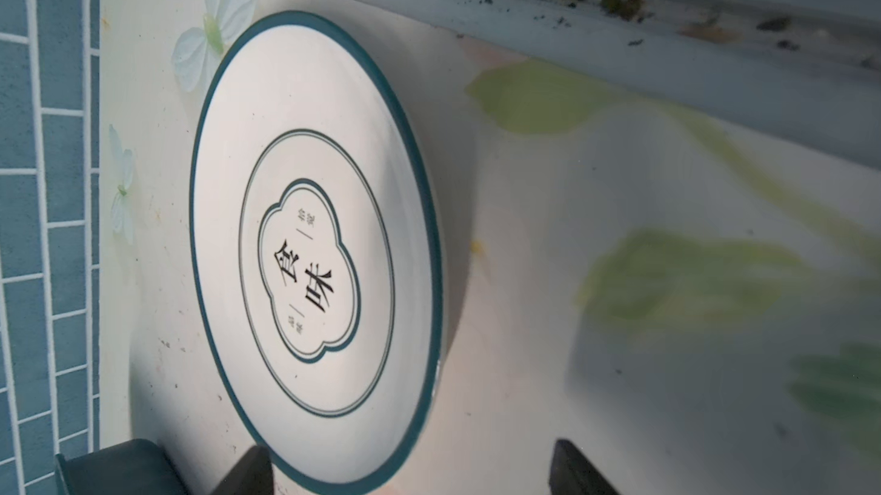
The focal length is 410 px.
left or right to line up w/ the cloud plate at pixel [316, 252]? -> Left.
What advance is still needed to bring the fingertips level with the cloud plate at pixel [316, 252]? A rough figure will do. -> 10 centimetres.
